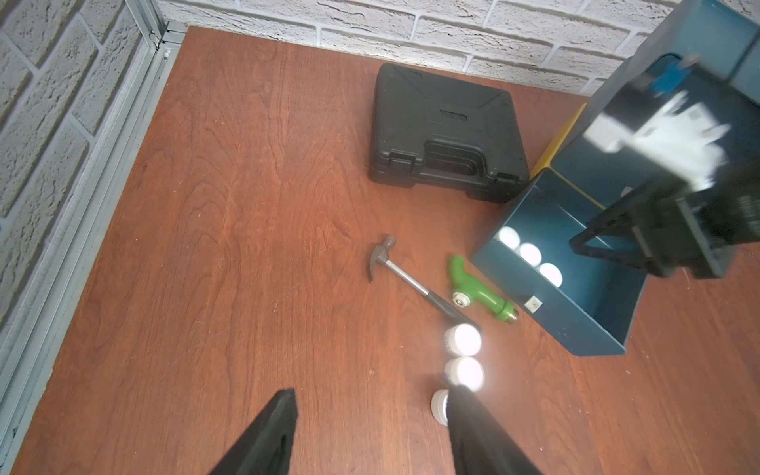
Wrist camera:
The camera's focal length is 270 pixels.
Input: How much lateral travel brings the tool tip in line with the small white sticker located at (534, 302), in m?
Output: right 0.206 m
Input: To point the jaws dead-on at the black case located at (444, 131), how much should they move horizontally and vertically in the gripper frame, in m?
Output: right 0.102 m, up 0.051 m
Input: How far forward until the jaws are level with the small white sticker located at (534, 302), in m?
Output: 0.211 m
Input: How far should you strafe to line up with the small hammer, in m?
Output: right 0.106 m
Input: Teleop check — nudging the hand 0.4 m forward, would it still be short of the small hammer? (Y/N)
Output: N
Input: How far forward is the black case, measured from the fingertips along where the gripper points, in m?
Output: 0.350 m
